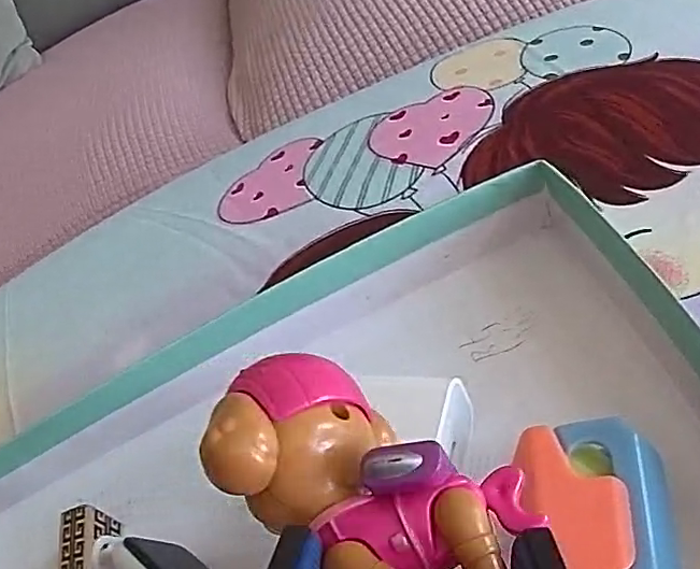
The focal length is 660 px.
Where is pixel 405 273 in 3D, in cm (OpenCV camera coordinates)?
(2.0, -0.4, 24.2)

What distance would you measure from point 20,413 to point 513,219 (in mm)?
248

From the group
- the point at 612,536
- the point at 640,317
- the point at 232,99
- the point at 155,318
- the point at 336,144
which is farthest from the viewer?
the point at 232,99

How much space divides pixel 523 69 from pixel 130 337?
23.3cm

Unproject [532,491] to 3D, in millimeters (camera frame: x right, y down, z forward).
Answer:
(46, 52, 158)

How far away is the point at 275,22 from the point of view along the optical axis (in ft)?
1.726

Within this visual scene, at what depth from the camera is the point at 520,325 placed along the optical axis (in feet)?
0.717

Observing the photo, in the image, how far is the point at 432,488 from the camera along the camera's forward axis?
0.119 m

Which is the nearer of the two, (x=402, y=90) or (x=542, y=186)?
(x=542, y=186)

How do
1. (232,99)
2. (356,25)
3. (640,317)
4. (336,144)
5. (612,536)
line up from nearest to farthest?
(612,536)
(640,317)
(336,144)
(356,25)
(232,99)

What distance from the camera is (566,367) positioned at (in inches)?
7.95

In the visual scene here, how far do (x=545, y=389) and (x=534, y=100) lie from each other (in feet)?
0.511

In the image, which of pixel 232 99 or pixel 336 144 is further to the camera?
pixel 232 99

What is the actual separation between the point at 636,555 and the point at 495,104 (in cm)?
22.4

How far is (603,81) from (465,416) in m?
0.187

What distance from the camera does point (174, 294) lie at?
0.307 metres

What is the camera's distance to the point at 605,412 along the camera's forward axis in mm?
186

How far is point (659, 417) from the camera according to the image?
0.178 m

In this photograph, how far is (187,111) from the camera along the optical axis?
0.507 meters

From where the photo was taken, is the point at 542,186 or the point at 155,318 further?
the point at 155,318

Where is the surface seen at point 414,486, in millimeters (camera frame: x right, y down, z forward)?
(12, 37, 118)

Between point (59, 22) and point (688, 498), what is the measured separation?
0.911 m

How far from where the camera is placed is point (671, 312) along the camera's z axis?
17.5cm
